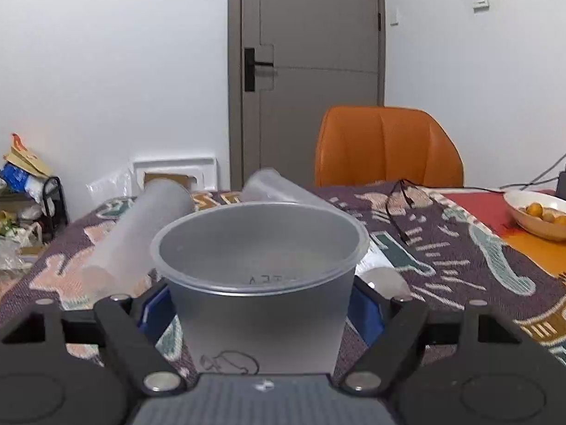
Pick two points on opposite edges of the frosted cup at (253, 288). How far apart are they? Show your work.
Real size: about 6.4 cm
Edge pixels: (169, 288), (351, 288)
Size in the image = 351 - 169 = 182 px
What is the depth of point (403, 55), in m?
1.55
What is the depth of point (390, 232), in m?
0.48
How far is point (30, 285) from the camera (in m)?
0.33
